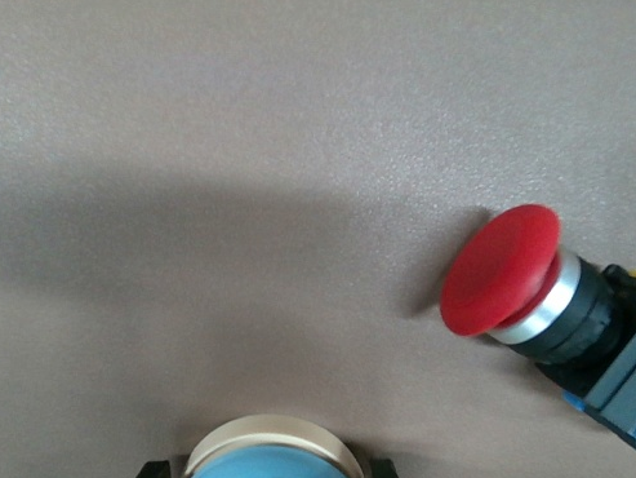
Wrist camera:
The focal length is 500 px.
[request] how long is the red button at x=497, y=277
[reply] 36 millimetres
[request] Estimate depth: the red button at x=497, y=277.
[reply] 118 millimetres
